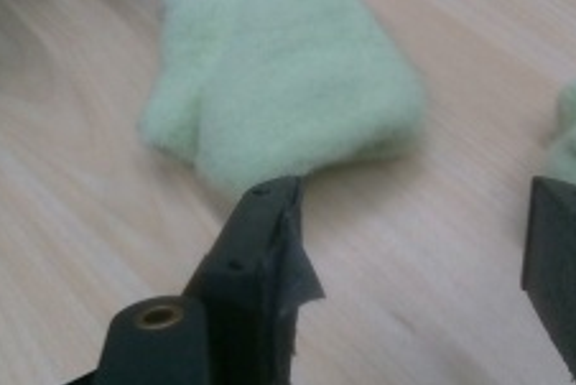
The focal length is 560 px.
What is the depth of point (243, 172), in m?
0.150
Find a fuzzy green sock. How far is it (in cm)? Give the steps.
Position in the image: (286, 98)
Edge pixels: (157, 87), (384, 31)
Apparent size = √((384 − 157)² + (87 − 31)²) = 234 px
Physical size ≈ 7.4 cm
Distance from the camera = focal length × physical size / apparent size = 560 × 7.4 / 234 = 17.7 cm
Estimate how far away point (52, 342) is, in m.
0.152
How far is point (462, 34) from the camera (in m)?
0.201
